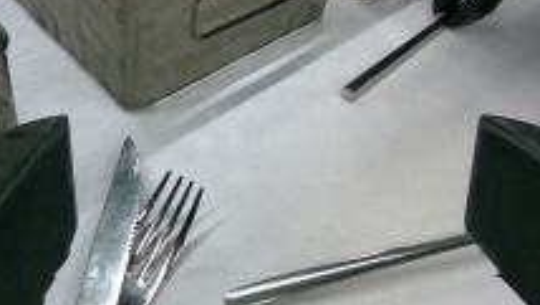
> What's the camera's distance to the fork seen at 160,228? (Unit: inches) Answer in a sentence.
I'd estimate 8.9in.
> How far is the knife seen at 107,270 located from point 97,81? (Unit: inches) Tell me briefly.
Close to 4.3in.
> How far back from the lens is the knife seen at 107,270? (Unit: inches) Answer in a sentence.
The camera is 8.0in from the knife seen at 107,270.
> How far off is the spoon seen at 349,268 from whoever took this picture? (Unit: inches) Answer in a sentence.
That's 8.8in.
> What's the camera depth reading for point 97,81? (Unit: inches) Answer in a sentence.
That's 10.7in.
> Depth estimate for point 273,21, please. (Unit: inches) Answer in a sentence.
The depth is 11.8in.
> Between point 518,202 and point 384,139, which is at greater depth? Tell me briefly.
Point 384,139.
